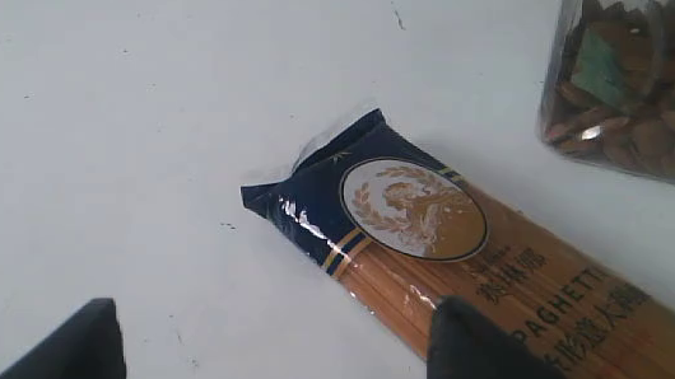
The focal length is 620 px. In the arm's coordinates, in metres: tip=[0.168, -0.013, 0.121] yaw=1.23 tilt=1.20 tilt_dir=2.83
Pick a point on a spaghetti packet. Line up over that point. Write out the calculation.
Spaghetti packet: pixel (460, 261)
Spot straight below the gripper: below the picture
Offset right in the picture ≈ 0.068 m
Offset up in the picture ≈ 0.101 m
Picture right, in the arm's axes = (cos(yaw), sin(yaw)) = (cos(1.23), sin(1.23)) = (0.334, 0.942)
Picture up, in the arm's axes = (-sin(yaw), cos(yaw)) = (-0.942, 0.334)
Move = offset right × picture right + offset up × picture up = 0.068 × (0.334, 0.942) + 0.101 × (-0.942, 0.334) = (-0.072, 0.098) m
New position = tip + move = (0.168, -0.013) + (-0.072, 0.098) = (0.096, 0.085) m
Length of the move = √((-0.072)² + 0.098²) = 0.122 m
Lined up before the move (within 0.02 m)? 0.122 ≥ 0.02, so no
